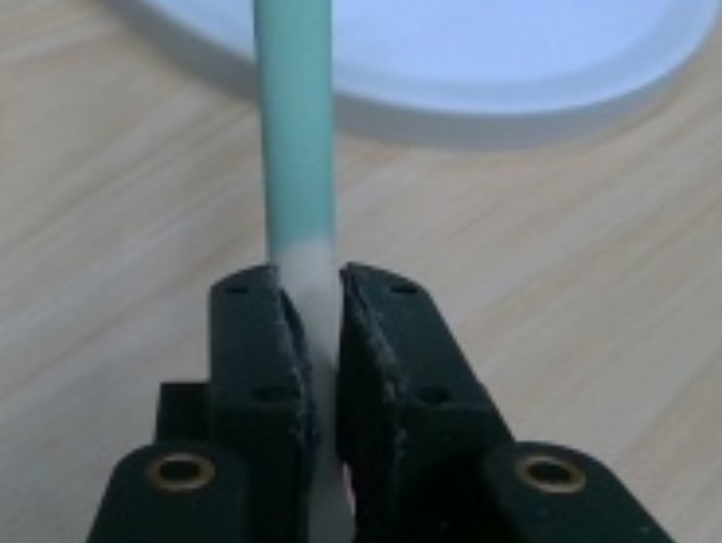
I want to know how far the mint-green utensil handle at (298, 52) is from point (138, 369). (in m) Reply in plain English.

The distance from the mint-green utensil handle at (298, 52) to point (138, 369) is 0.086m.

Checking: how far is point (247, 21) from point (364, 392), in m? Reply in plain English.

The distance separating point (247, 21) and point (364, 392) is roughly 0.144m.

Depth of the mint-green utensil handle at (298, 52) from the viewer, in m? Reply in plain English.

The distance between the camera and the mint-green utensil handle at (298, 52) comes out to 0.099m.

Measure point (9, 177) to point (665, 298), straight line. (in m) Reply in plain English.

As the crow flies, point (9, 177) to point (665, 298) is 0.152m.

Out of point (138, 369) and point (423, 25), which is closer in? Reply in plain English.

Looking at point (138, 369) and point (423, 25), the camera sits closer to point (138, 369).

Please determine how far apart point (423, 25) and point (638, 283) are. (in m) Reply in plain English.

The straight-line distance between point (423, 25) and point (638, 283) is 0.084m.

